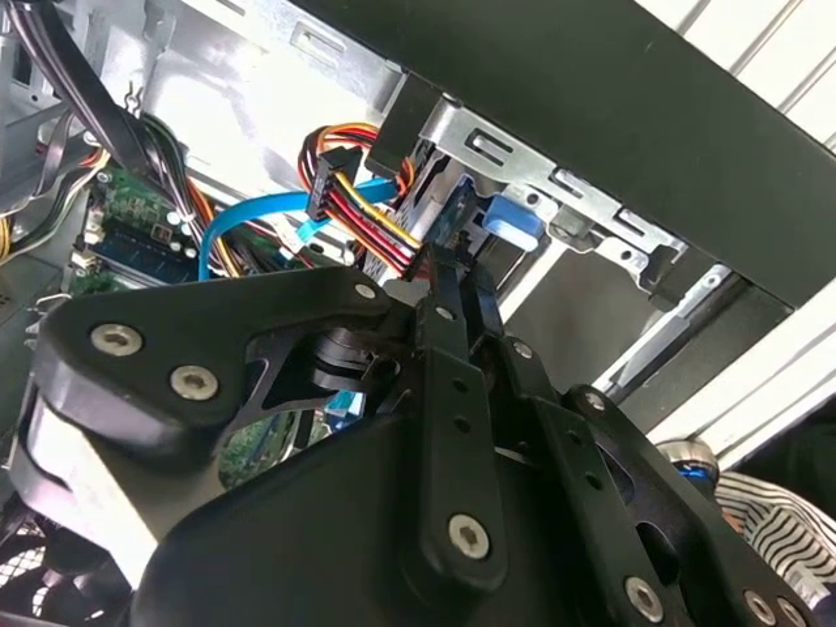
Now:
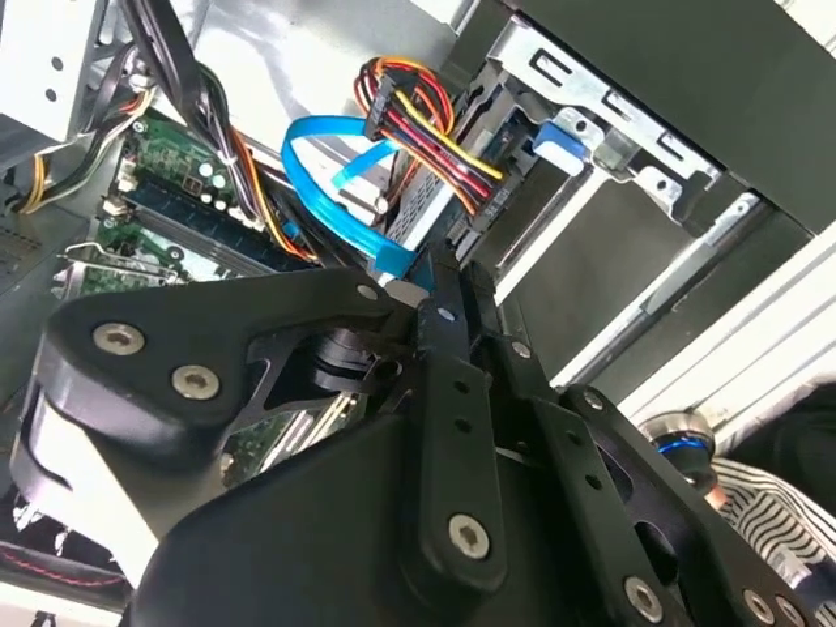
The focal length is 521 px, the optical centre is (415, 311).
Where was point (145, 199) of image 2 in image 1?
[113, 250]
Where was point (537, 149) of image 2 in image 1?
[487, 226]
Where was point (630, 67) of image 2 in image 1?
[574, 146]
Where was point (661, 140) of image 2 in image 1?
[618, 215]
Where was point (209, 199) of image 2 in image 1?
[179, 247]
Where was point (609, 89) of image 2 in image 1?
[555, 166]
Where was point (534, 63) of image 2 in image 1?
[471, 143]
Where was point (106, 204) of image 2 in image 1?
[74, 256]
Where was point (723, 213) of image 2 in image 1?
[693, 286]
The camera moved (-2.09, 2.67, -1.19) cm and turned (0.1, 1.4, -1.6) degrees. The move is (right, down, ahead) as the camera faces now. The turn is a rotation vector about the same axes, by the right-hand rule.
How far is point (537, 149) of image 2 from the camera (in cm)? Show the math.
Same point in image 1: (487, 226)
Lens distortion: small
With the camera's turn undone = (487, 226) rotated by (-0.1, -1.4, 1.6) degrees = (476, 229)
Parallax in y = 229 − 149 = 80 px
Pixels from centre = 229 − 311 = -82 px
Depth = (focal length × move down − pixels from centre × move ahead) ÷ parallax = (521 × 2.67 − (-82) × (-1.19)) ÷ 80 = (1391.07 − 97.58) ÷ 80 = 1293.49 ÷ 80 = 16.2 cm
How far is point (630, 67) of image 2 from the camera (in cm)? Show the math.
Same point in image 1: (574, 146)
Lens distortion: small
With the camera's turn undone = (574, 146) rotated by (-0.1, -1.4, 1.6) degrees = (565, 152)
Parallax in y = 152 − 67 = 85 px
Pixels from centre = 152 − 311 = -159 px
Depth = (focal length × move down − pixels from centre × move ahead) ÷ parallax = (521 × 2.67 − (-159) × (-1.19)) ÷ 85 = (1391.07 − 189.21) ÷ 85 = 1201.86 ÷ 85 = 14.1 cm
